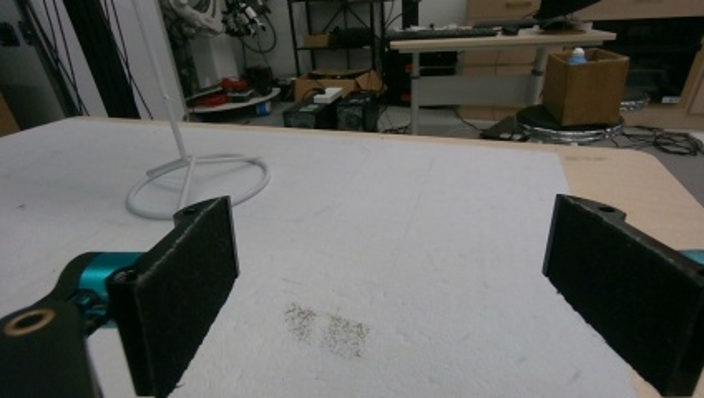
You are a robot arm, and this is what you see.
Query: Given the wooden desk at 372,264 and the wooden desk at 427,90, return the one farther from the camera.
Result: The wooden desk at 427,90 is further away.
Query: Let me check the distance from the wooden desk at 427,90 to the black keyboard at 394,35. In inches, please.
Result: Estimated: 17.9 in.
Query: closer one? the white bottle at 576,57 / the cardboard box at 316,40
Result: Closer: the white bottle
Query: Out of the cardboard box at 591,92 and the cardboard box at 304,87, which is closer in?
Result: The cardboard box at 591,92, it seems.
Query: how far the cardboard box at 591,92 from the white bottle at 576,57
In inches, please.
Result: Looks like 5.3 in.
